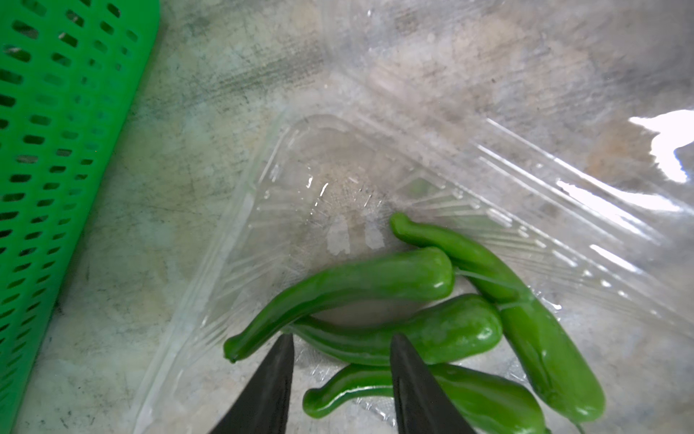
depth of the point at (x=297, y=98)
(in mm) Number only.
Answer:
125
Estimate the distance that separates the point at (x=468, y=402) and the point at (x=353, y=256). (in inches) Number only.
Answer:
3
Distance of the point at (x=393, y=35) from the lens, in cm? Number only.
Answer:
12
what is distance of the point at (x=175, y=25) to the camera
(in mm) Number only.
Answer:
127
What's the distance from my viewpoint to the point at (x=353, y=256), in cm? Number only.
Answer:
13
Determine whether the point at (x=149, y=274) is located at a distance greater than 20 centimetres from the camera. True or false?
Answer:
false
